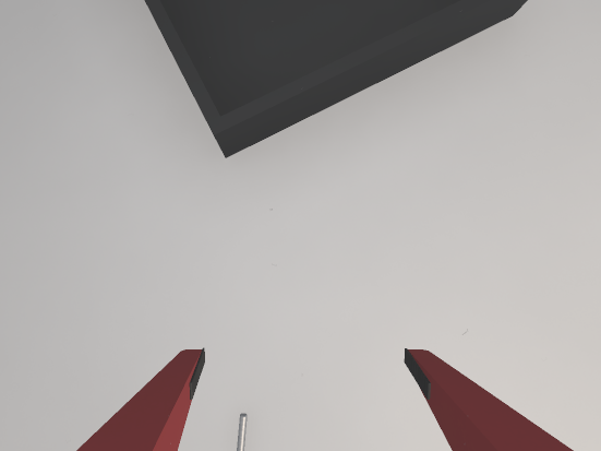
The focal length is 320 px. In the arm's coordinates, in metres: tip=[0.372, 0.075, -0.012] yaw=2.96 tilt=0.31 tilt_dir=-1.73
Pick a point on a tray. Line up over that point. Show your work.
Tray: at (320, 11)
Where the gripper would land: (297, 330)
Offset right in the picture ≈ 0.013 m
Offset up in the picture ≈ 0.161 m
Picture right, in the arm's axes = (cos(yaw), sin(yaw)) = (cos(2.96), sin(2.96)) = (-0.984, 0.181)
Picture up, in the arm's axes = (-sin(yaw), cos(yaw)) = (-0.181, -0.984)
Move = offset right * picture right + offset up * picture up = 0.013 * (-0.984, 0.181) + 0.161 * (-0.181, -0.984) = (-0.042, -0.156) m
Target = tip + move = (0.372, 0.075) + (-0.042, -0.156) = (0.330, -0.081) m
Length of the move = sqrt((-0.042)^2 + (-0.156)^2) = 0.162 m
Already lined up (within 0.02 m)? 0.162 >= 0.02, so no
